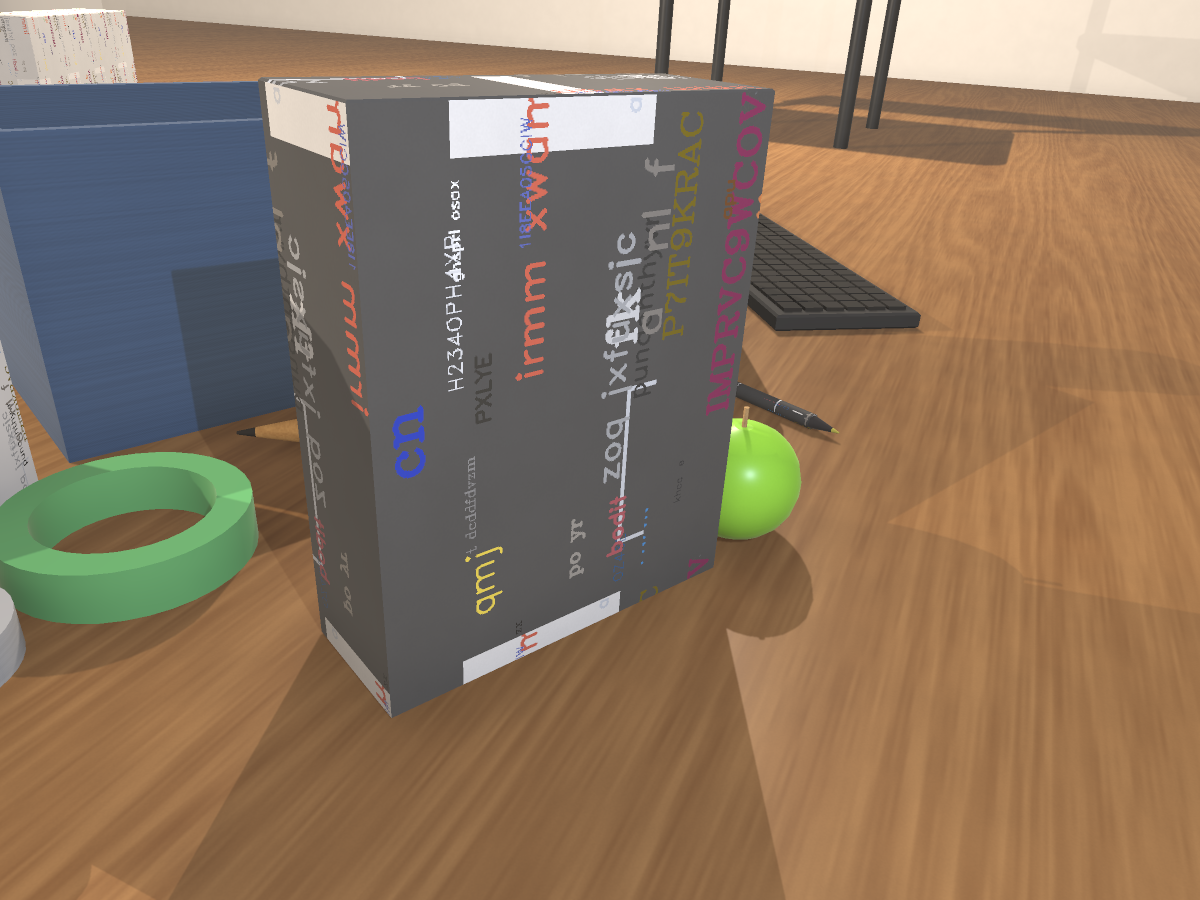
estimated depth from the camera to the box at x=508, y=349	29.4 centimetres.
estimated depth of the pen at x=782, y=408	57.5 centimetres.
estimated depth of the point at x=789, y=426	56.9 centimetres.
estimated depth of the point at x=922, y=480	51.2 centimetres.
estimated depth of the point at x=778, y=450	42.1 centimetres.
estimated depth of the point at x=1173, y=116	269.1 centimetres.
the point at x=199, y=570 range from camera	37.9 centimetres.
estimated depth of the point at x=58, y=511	41.2 centimetres.
